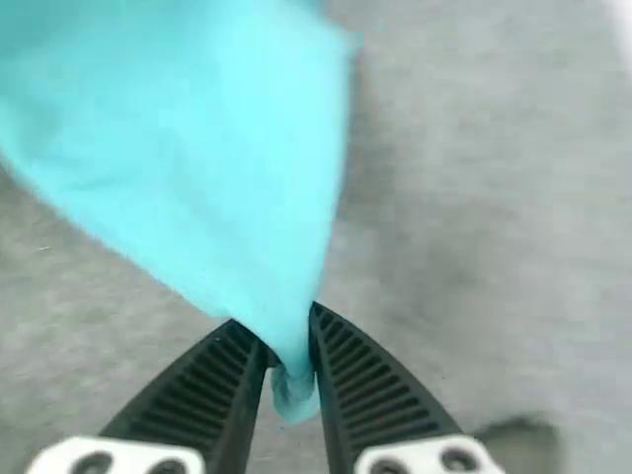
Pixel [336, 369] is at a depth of 10.2 cm.
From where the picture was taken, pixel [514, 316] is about 35.4 cm away.
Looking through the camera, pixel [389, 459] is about 7.5 cm away.
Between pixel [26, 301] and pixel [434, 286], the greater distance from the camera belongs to pixel [434, 286].
